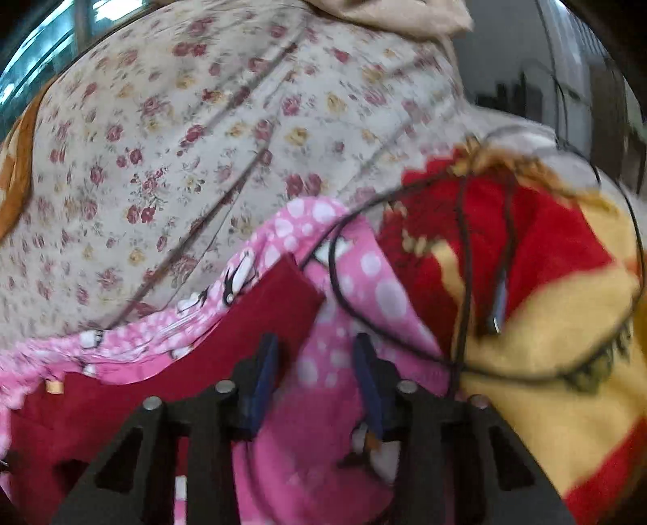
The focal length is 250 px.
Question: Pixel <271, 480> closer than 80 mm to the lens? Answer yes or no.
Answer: No

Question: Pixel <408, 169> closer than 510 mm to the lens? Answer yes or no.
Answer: Yes

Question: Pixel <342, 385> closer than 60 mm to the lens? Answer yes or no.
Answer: No

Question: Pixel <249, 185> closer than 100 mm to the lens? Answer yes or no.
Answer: No

